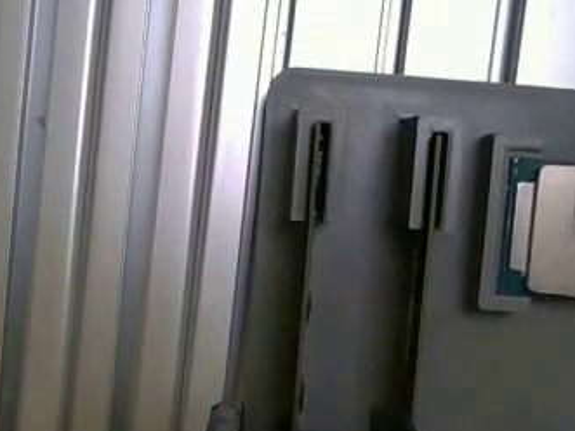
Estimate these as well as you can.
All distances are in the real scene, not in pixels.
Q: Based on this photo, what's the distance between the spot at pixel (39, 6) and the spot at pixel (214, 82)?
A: 2.6 in
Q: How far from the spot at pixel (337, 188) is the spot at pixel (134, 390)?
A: 3.9 in
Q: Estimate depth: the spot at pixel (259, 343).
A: 9.3 in
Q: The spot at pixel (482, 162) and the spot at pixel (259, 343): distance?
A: 3.8 in
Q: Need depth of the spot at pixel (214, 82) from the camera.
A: 9.3 in
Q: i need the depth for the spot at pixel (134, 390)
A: 9.4 in
